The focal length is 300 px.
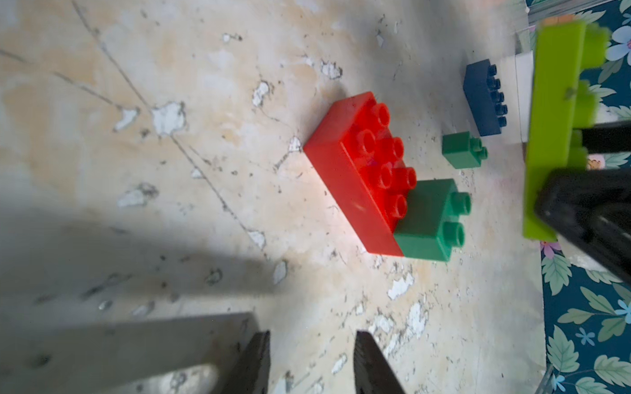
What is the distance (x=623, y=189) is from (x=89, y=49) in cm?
13.0

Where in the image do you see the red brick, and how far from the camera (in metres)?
(355, 171), 0.111 metres

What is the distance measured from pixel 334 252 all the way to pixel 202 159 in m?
0.07

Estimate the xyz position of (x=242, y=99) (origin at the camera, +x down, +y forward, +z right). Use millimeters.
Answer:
(-30, 98, -24)

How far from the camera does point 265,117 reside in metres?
0.10

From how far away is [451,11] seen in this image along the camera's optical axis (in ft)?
0.86

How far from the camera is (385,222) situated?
12.4cm

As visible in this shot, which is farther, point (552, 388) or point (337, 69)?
point (552, 388)

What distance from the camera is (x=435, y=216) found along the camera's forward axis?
0.12 meters

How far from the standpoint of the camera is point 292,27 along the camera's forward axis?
0.12m

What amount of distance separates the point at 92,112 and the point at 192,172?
26 millimetres

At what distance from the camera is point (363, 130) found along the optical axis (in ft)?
0.37

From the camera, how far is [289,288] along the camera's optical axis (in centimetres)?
11.1

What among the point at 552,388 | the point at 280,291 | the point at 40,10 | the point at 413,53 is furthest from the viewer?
the point at 552,388

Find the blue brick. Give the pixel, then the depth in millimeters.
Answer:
[480, 99], 275 millimeters

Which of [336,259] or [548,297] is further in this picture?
[548,297]

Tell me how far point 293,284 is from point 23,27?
0.10 m

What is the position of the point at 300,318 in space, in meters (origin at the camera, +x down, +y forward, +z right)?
(0.042, 0.114, -0.006)

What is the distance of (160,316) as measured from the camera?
79mm
